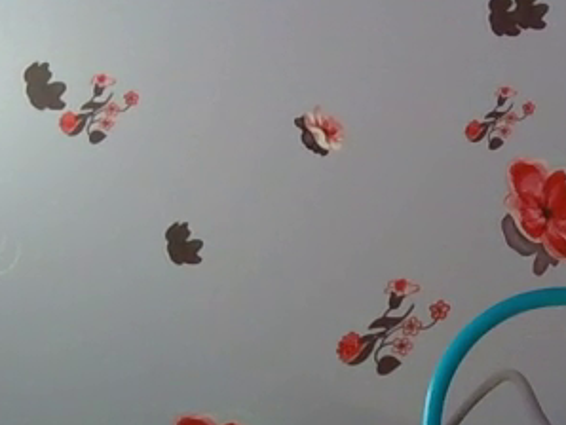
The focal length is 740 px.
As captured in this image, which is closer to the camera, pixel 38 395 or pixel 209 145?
pixel 209 145

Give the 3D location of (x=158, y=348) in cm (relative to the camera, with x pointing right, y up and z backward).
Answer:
(-11.3, -12.7, -71.9)

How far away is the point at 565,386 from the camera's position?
2.370 ft

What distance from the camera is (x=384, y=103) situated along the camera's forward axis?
2.192 feet

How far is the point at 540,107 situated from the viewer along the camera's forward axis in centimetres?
66.6

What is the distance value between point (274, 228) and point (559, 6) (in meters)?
0.332

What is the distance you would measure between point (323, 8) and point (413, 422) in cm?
40.9

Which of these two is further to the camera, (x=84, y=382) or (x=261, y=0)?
(x=84, y=382)

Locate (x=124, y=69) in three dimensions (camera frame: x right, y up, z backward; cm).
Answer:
(-13.2, 12.2, -66.7)

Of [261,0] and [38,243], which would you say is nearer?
[261,0]

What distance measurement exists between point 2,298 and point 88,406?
126 millimetres

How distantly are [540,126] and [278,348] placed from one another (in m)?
0.327

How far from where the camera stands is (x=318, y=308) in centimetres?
71.0

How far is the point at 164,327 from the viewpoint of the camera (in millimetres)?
715

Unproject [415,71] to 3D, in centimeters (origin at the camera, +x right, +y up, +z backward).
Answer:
(12.0, 12.8, -66.1)

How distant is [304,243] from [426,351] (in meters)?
0.163

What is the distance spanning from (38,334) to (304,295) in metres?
0.242

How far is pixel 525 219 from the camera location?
0.688m

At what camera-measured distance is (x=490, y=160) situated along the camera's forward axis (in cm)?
67.7

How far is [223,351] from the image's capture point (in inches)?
28.32

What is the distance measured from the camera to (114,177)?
68.6 centimetres
